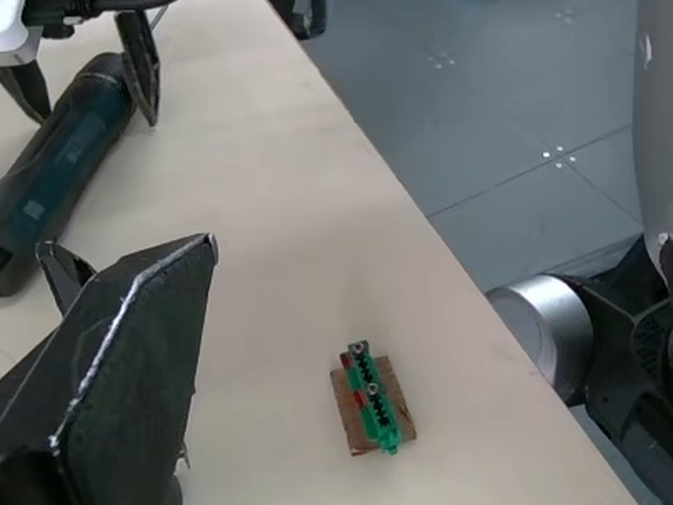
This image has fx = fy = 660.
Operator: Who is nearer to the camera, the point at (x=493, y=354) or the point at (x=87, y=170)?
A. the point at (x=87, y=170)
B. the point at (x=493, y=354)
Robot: B
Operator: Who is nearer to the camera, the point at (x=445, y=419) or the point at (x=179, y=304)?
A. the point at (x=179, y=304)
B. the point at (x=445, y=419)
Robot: A
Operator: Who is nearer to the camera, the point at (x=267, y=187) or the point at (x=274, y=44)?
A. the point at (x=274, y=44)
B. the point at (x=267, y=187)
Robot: B
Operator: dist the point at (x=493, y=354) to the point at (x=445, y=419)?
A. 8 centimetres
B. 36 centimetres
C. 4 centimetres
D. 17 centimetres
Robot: C
